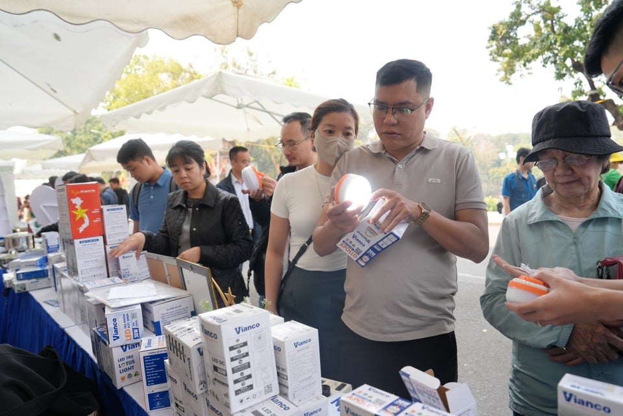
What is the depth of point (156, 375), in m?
1.418
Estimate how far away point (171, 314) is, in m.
1.825
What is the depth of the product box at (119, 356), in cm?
159.6
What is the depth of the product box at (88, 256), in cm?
242.8
